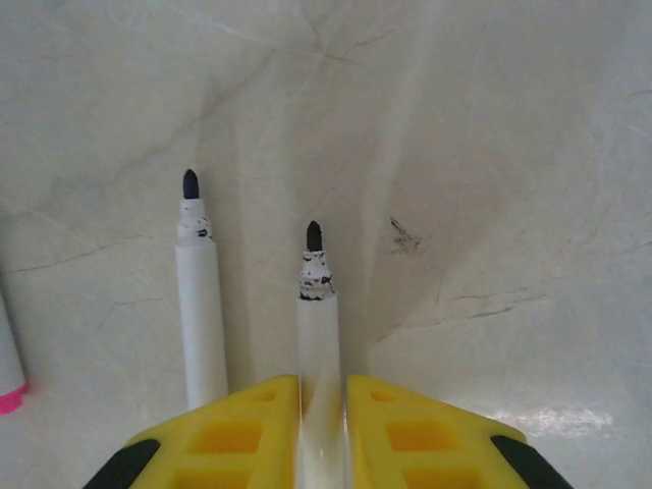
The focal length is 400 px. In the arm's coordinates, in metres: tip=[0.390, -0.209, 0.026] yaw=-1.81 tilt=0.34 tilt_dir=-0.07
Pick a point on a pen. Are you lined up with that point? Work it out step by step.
Pen: at (198, 275)
Going straight down, the gripper lands at: (323, 397)
Gap right in the picture ≈ -0.029 m
Gap up in the picture ≈ 0.029 m
Picture right, in the arm's axes = (cos(yaw), sin(yaw)) = (cos(-1.81), sin(-1.81)) = (-0.237, -0.972)
Picture up, in the arm's axes = (-sin(yaw), cos(yaw)) = (0.972, -0.237)
Move = gap right · picture right + gap up · picture up = -0.029 · (-0.237, -0.972) + 0.029 · (0.972, -0.237) = (0.035, 0.021) m
New position = tip + move = (0.390, -0.209) + (0.035, 0.021) = (0.425, -0.188) m
Length of the move = √(0.035² + 0.021²) = 0.041 m
Lined up (within 0.02 m)? 0.041 ≥ 0.02, so no
